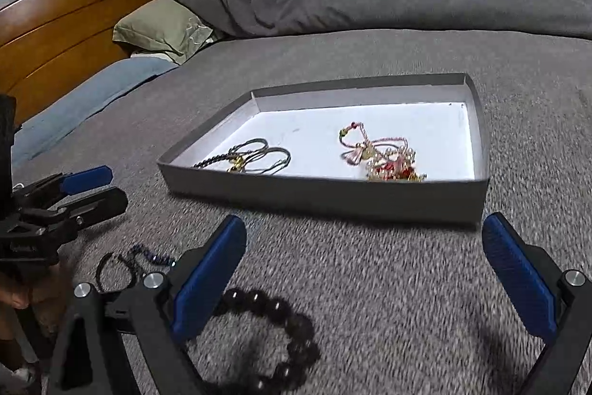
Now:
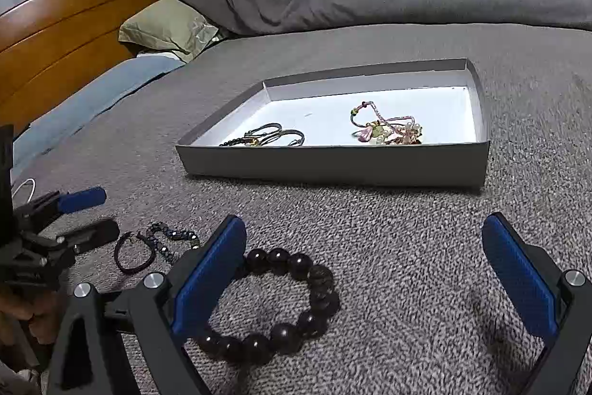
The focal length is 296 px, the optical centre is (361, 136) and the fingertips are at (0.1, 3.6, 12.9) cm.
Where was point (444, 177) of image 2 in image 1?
[437, 215]
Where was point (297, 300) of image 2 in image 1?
[274, 348]
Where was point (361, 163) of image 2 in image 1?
[348, 197]
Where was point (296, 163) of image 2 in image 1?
[279, 192]
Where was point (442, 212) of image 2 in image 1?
[433, 253]
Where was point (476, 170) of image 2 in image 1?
[472, 208]
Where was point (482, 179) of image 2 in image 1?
[478, 214]
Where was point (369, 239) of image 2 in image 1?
[353, 280]
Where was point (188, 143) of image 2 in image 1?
[170, 160]
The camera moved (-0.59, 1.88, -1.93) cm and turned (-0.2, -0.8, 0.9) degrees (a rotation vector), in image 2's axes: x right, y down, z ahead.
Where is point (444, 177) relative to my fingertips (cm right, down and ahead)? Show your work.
In image 1: (437, 215)
Lens distortion: small
Without the rotation = (437, 215) rotated by (0.2, 0.8, -0.9) degrees = (443, 213)
Parallax in y = 213 - 177 = 36 px
Pixels from centre = 213 - 136 = 77 px
Depth = (focal length * move down - pixels from centre * move ahead) / parallax = (296 * 1.88 - 77 * (-1.93)) / 36 = (556.48 - (-148.61)) / 36 = 705.09 / 36 = 19.6 cm
Right of the camera ~ 5.7 cm
Down from the camera ~ 2.8 cm
Offset = (right, down, depth) - fingertips = (5.7, 2.8, 19.6) - (0.1, 3.6, 12.9) = (5.6, -0.8, 6.7) cm
Between the fingers? no
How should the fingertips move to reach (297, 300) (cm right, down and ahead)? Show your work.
In image 1: (274, 348)
Lens distortion: too large to triangulate
Depth by eye ~ 13.3 cm
Right of the camera ~ -3.3 cm
Down from the camera ~ 8.5 cm
Offset = (right, down, depth) - fingertips = (-3.3, 8.5, 13.3) - (0.1, 3.6, 12.9) = (-3.4, 4.9, 0.4) cm
Between the fingers? no
